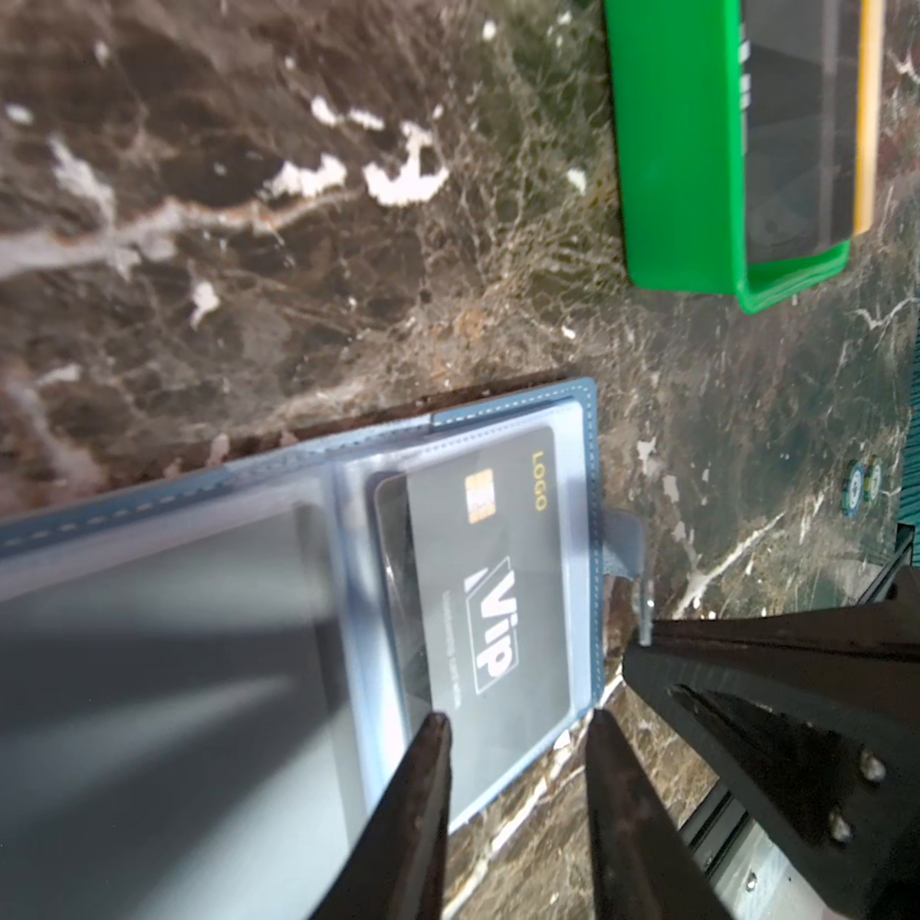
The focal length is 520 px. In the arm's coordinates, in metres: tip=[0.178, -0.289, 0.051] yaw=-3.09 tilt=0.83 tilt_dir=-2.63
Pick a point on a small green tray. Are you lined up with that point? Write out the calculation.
Small green tray: at (674, 40)
Spot straight below the gripper: (412, 674)
Offset right in the picture ≈ 0.068 m
Offset up in the picture ≈ 0.140 m
Picture right, in the arm's axes = (cos(yaw), sin(yaw)) = (cos(-3.09), sin(-3.09)) = (-0.999, -0.052)
Picture up, in the arm's axes = (-sin(yaw), cos(yaw)) = (0.052, -0.999)
Move = offset right * picture right + offset up * picture up = 0.068 * (-0.999, -0.052) + 0.140 * (0.052, -0.999) = (-0.061, -0.143) m
Goal = tip + move = (0.178, -0.289) + (-0.061, -0.143) = (0.117, -0.432) m
Distance to move = sqrt((-0.061)^2 + (-0.143)^2) = 0.155 m
Lined up (within 0.02 m)? 0.155 >= 0.02, so no
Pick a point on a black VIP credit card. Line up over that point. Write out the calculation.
Black VIP credit card: at (479, 596)
Spot straight below the gripper: (412, 674)
Offset right in the picture ≈ 0.019 m
Offset up in the picture ≈ 0.012 m
Picture right, in the arm's axes = (cos(yaw), sin(yaw)) = (cos(-3.09), sin(-3.09)) = (-0.999, -0.052)
Picture up, in the arm's axes = (-sin(yaw), cos(yaw)) = (0.052, -0.999)
Move = offset right * picture right + offset up * picture up = 0.019 * (-0.999, -0.052) + 0.012 * (0.052, -0.999) = (-0.018, -0.013) m
Goal = tip + move = (0.178, -0.289) + (-0.018, -0.013) = (0.160, -0.302) m
Distance to move = sqrt((-0.018)^2 + (-0.013)^2) = 0.022 m
Lined up already (within 0.02 m)? 0.022 >= 0.02, so no
